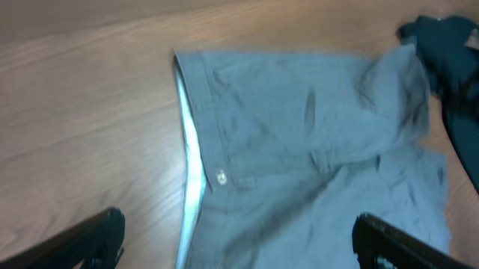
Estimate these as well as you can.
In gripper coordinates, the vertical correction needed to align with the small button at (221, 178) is 149 millimetres down.
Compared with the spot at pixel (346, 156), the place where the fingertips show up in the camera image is lower.
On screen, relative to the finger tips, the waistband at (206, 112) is higher.
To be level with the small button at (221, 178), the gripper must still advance 233 millimetres.
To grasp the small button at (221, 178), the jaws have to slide left.
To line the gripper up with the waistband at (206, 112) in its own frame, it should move 55 millimetres left and 67 millimetres down.
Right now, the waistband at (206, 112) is 308 millimetres from the gripper tips.
